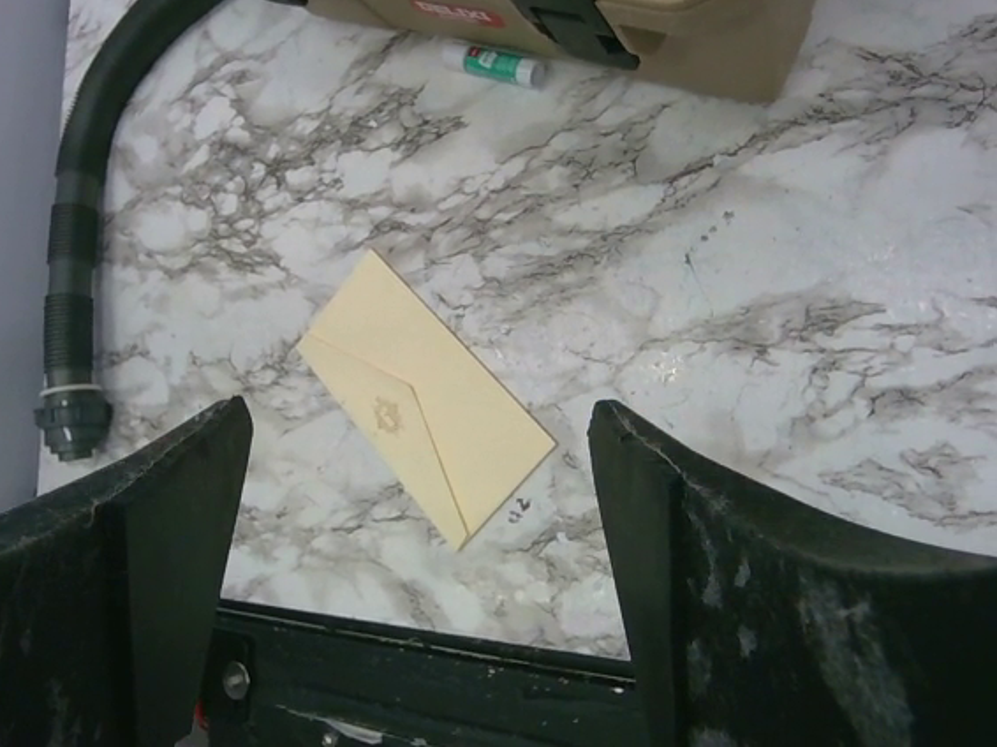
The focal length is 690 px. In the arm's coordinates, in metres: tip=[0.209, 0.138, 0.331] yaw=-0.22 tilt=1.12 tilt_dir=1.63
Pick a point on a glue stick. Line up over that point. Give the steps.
Glue stick: pixel (480, 60)
Going straight down, the gripper lands at: (705, 438)
Error right in the image ≈ -0.135 m
Error up in the image ≈ 0.283 m
Image right, in the arm's axes = (cos(yaw), sin(yaw)) = (cos(-0.22), sin(-0.22)) = (0.976, -0.218)
Image up, in the arm's axes = (-sin(yaw), cos(yaw)) = (0.218, 0.976)
Move = error right × image right + error up × image up = -0.135 × (0.976, -0.218) + 0.283 × (0.218, 0.976) = (-0.070, 0.306) m
Target = tip + move = (0.209, 0.138) + (-0.070, 0.306) = (0.139, 0.444) m
Distance to move = √((-0.070)² + 0.306²) = 0.314 m
Already lined up (within 0.02 m)? 0.314 ≥ 0.02, so no
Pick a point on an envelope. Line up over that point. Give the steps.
Envelope: pixel (457, 437)
Going straight down, the gripper lands at: (705, 438)
Error right in the image ≈ -0.172 m
Error up in the image ≈ 0.006 m
Image right, in the arm's axes = (cos(yaw), sin(yaw)) = (cos(-0.22), sin(-0.22)) = (0.976, -0.218)
Image up, in the arm's axes = (-sin(yaw), cos(yaw)) = (0.218, 0.976)
Move = error right × image right + error up × image up = -0.172 × (0.976, -0.218) + 0.006 × (0.218, 0.976) = (-0.167, 0.043) m
Target = tip + move = (0.209, 0.138) + (-0.167, 0.043) = (0.042, 0.181) m
Distance to move = √((-0.167)² + 0.043²) = 0.172 m
Already lined up (within 0.02 m)? 0.172 ≥ 0.02, so no
